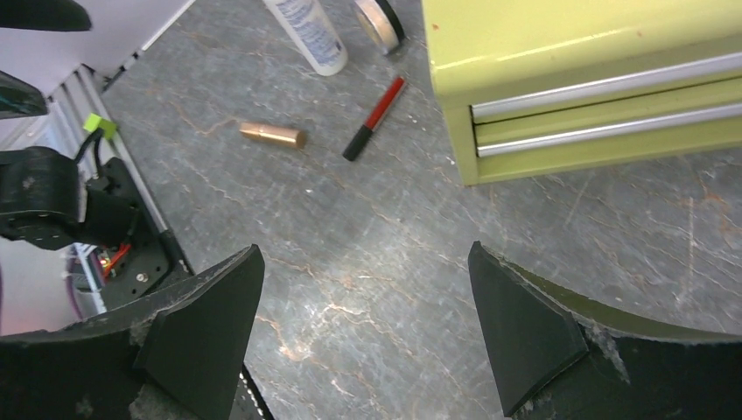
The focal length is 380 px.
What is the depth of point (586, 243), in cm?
30.8
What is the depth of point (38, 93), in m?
0.18
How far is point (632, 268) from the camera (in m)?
0.29
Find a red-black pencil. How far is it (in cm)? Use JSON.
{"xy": [372, 122], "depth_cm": 39.0}
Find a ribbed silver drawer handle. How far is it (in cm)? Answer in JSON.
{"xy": [699, 115], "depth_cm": 24.2}
